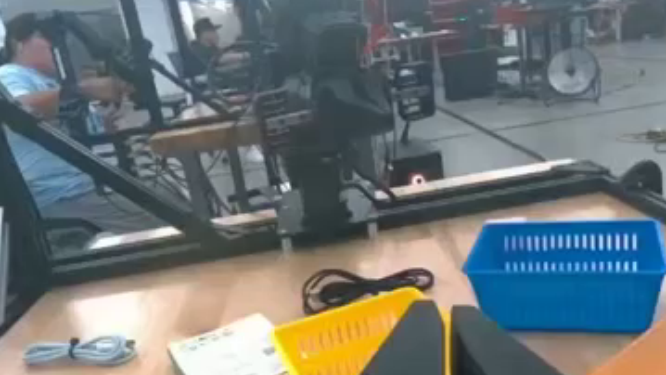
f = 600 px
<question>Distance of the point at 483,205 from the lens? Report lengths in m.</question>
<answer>0.763 m</answer>
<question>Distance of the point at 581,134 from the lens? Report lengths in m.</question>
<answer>4.097 m</answer>
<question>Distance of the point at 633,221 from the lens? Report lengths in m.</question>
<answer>0.494 m</answer>
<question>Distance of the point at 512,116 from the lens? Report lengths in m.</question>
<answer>4.890 m</answer>
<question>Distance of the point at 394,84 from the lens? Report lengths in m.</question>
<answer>0.618 m</answer>
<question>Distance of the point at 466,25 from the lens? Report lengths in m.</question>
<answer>4.587 m</answer>
